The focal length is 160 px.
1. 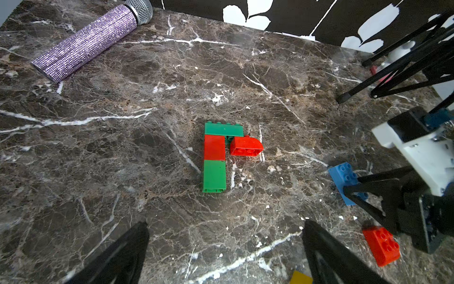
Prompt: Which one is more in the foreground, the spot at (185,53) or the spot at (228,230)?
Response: Of the spot at (228,230) and the spot at (185,53), the one nearer the lens is the spot at (228,230).

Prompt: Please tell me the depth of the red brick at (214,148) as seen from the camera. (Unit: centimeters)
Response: The image puts the red brick at (214,148) at a depth of 24 cm.

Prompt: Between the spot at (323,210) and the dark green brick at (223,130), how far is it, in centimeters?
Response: The real-world distance between the dark green brick at (223,130) and the spot at (323,210) is approximately 21 cm.

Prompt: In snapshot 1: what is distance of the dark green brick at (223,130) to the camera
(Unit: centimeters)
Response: The z-distance from the camera to the dark green brick at (223,130) is 26 cm.

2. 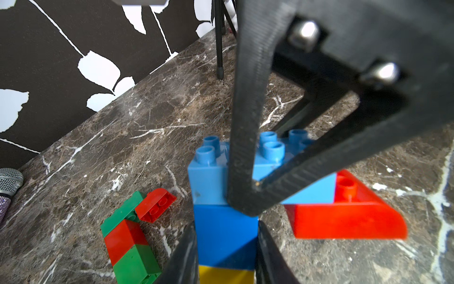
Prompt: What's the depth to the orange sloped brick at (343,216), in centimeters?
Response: The depth of the orange sloped brick at (343,216) is 7 cm.

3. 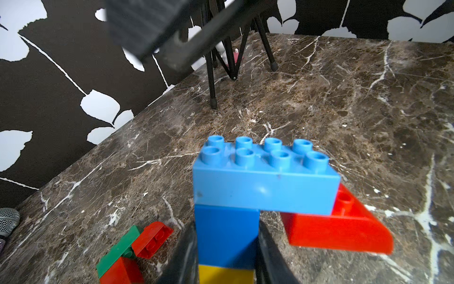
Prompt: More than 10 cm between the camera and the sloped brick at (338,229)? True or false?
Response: false

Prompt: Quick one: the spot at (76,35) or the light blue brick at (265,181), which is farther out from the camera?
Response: Of the light blue brick at (265,181) and the spot at (76,35), the one farther from the camera is the spot at (76,35).

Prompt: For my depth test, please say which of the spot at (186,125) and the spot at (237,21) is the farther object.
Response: Measured from the camera, the farther of the spot at (186,125) and the spot at (237,21) is the spot at (186,125).

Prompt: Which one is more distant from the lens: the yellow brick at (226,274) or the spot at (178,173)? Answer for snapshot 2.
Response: Of the yellow brick at (226,274) and the spot at (178,173), the one farther from the camera is the spot at (178,173).

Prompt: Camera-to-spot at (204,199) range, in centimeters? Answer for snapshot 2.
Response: The camera's distance to the spot at (204,199) comes out to 7 cm.

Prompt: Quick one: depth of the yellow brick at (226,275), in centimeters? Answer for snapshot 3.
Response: The range from the camera to the yellow brick at (226,275) is 8 cm.

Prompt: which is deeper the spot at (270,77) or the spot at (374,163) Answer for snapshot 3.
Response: Measured from the camera, the farther of the spot at (270,77) and the spot at (374,163) is the spot at (270,77).

